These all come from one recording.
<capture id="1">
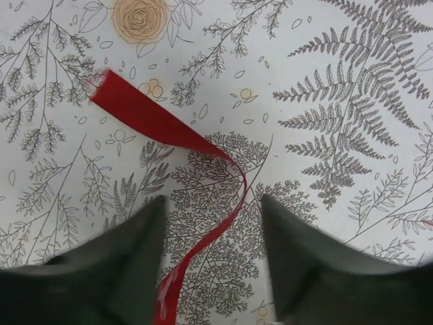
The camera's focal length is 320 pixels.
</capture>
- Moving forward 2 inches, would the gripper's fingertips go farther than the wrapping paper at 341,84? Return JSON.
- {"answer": false}
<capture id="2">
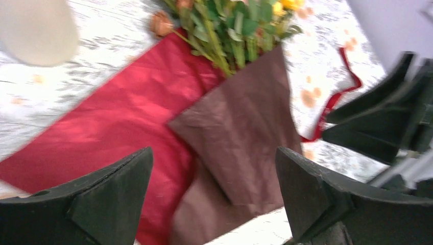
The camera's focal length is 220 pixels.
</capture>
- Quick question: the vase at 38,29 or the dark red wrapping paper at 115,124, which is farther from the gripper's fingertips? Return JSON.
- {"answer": "vase"}
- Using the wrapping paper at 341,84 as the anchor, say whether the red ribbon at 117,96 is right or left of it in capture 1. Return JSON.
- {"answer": "left"}
